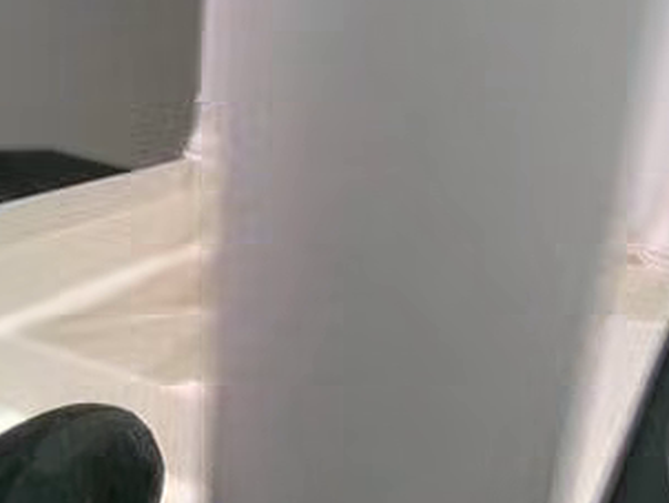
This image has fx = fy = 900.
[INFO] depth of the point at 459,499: 8.3 cm
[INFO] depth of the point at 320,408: 8.0 cm
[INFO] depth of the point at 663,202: 51.0 cm
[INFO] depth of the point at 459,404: 8.2 cm
